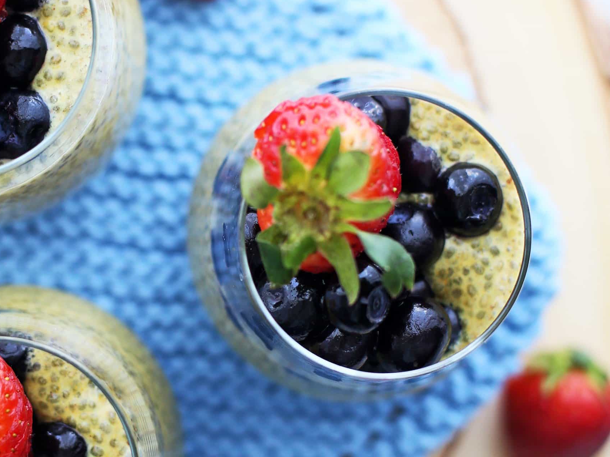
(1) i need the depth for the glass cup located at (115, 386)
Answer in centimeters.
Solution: 37.8 cm
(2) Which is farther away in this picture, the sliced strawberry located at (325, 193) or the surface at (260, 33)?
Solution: the surface at (260, 33)
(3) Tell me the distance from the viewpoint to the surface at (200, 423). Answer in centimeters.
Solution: 44.0 cm
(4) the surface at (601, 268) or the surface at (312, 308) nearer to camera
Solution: the surface at (312, 308)
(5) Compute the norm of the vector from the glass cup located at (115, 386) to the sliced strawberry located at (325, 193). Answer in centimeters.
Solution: 7.5 cm
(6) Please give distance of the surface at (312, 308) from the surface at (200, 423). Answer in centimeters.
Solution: 9.4 cm
